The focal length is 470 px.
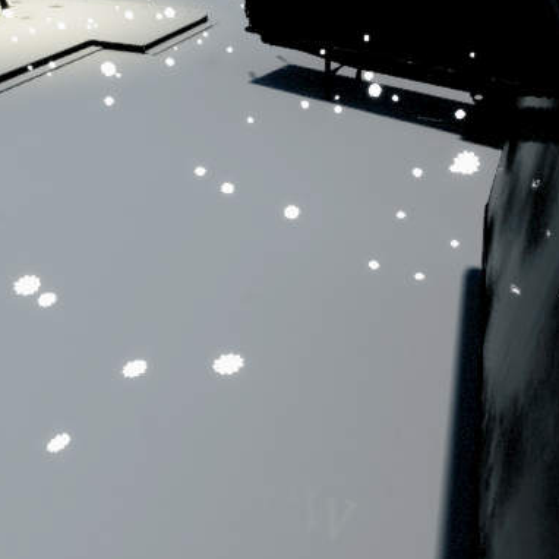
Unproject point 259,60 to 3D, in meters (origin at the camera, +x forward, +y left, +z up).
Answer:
(15.41, 0.59, 7.25)

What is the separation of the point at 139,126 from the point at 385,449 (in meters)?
9.69

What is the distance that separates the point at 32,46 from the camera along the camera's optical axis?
1587cm

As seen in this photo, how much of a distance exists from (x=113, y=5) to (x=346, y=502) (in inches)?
878

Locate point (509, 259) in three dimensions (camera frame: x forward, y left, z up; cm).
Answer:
(383, -200, 17)

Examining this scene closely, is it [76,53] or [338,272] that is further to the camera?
[76,53]

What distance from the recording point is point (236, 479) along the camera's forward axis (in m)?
4.97

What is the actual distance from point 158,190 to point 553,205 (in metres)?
7.84

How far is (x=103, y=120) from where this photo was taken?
11.9m

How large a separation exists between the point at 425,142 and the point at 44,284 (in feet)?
27.2

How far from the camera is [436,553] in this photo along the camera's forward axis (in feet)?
14.0

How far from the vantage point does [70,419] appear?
18.6 feet

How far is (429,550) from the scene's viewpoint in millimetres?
4303

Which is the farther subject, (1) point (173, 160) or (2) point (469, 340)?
(1) point (173, 160)

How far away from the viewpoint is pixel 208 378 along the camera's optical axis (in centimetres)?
595

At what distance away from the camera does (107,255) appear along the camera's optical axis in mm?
7893

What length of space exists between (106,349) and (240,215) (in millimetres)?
3365

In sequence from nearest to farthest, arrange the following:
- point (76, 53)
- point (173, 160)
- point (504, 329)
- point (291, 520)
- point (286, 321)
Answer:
point (504, 329) → point (291, 520) → point (286, 321) → point (173, 160) → point (76, 53)

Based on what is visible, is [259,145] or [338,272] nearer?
[338,272]

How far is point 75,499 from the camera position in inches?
195

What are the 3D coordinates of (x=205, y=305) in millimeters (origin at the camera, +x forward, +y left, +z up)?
(6915, 1023, -355)

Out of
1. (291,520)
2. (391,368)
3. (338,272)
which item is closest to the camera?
(291,520)

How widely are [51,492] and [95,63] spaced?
14060 mm
